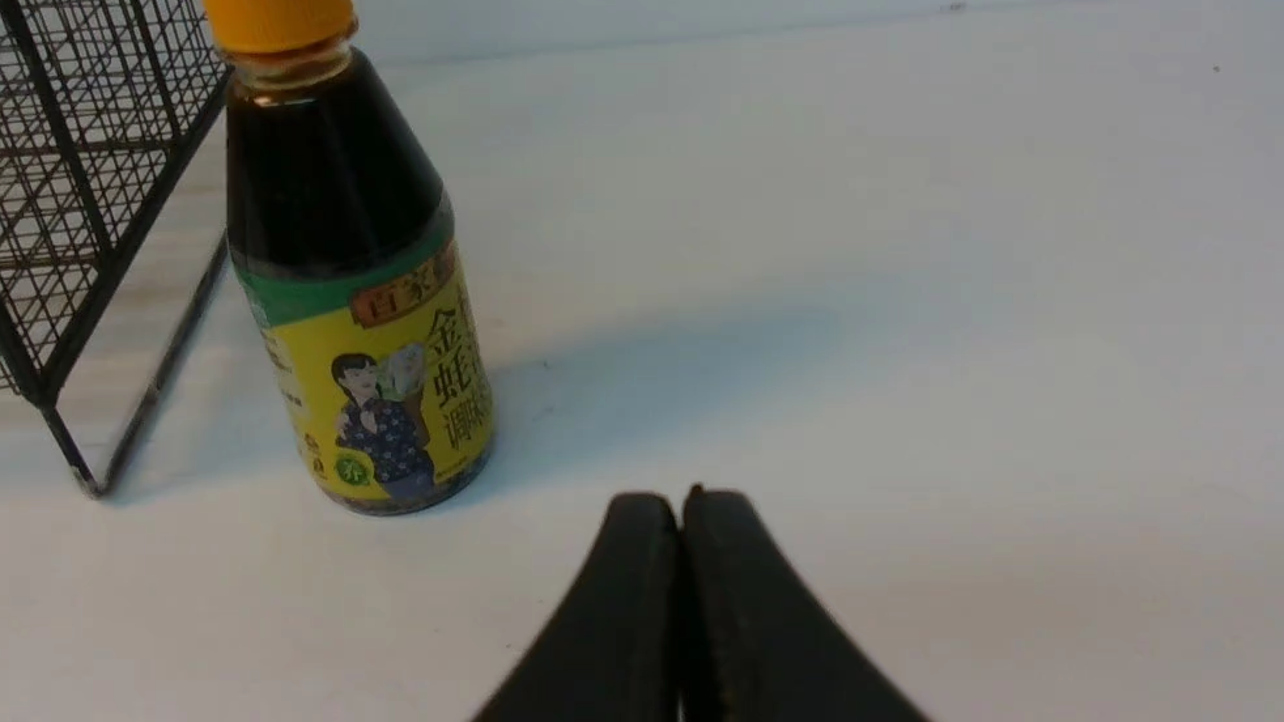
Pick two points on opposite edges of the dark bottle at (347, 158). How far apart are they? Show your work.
True size ≈ 4.7 cm
Edges: (226, 201), (415, 134)
Size in pixels = √((415 - 226)² + (201 - 134)²) = 201 px
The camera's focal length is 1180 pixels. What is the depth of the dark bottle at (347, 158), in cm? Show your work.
Depth = focal length × true size / size in pixels = 1180 × 4.7 / 201 = 27.6 cm
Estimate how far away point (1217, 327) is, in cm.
37.6
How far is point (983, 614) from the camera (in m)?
0.291
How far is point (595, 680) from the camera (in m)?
0.081
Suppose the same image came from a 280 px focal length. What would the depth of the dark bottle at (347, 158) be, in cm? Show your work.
Depth = focal length × true size / size in pixels = 280 × 4.7 / 201 = 6.5 cm
